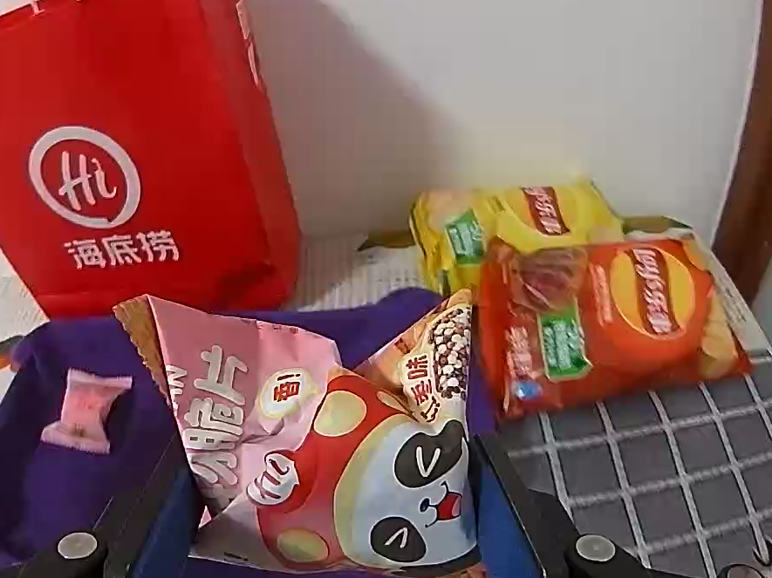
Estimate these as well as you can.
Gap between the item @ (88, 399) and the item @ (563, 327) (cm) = 25.5 cm
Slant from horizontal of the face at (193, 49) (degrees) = 89°
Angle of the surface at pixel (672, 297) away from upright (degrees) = 58°
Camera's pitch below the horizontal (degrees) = 42°
